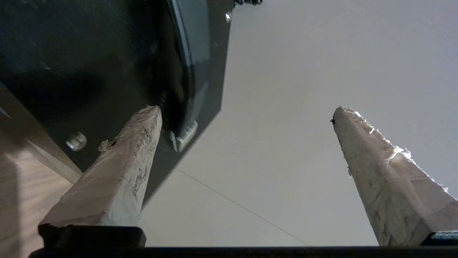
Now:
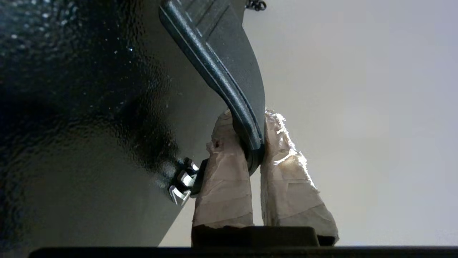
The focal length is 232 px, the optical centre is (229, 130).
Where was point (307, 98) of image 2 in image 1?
[305, 94]
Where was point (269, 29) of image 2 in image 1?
[275, 32]
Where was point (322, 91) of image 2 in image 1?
[320, 89]
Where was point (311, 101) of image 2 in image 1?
[309, 98]
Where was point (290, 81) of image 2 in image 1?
[291, 79]
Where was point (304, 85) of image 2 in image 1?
[304, 82]
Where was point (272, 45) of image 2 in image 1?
[277, 46]
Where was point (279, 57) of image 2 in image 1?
[283, 57]
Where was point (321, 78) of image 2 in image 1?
[319, 77]
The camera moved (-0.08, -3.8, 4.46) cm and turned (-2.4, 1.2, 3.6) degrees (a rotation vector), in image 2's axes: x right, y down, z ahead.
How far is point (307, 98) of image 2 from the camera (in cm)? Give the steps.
In image 1: (305, 94)
Lens distortion: small
Without the rotation = (305, 94) rotated by (2.4, -1.2, -3.6) degrees = (298, 80)
Shift in y = 80 - 98 = -18 px
Pixels from centre = 80 - 130 = -50 px
Depth = (focal length * move down - pixels from centre * move ahead) / shift = (232 * (-3.8) - (-50) * 4.46) / (-18) = (-881.6 - (-223)) / (-18) = -658.6 / (-18) = 36.6 cm
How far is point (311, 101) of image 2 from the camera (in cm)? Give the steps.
In image 1: (309, 98)
Lens distortion: small
Without the rotation = (309, 98) rotated by (2.4, -1.2, -3.6) degrees = (302, 83)
Shift in y = 83 - 101 = -18 px
Pixels from centre = 83 - 130 = -47 px
Depth = (focal length * move down - pixels from centre * move ahead) / shift = (232 * (-3.8) - (-47) * 4.46) / (-18) = (-881.6 - (-209.62)) / (-18) = -671.98 / (-18) = 37.3 cm
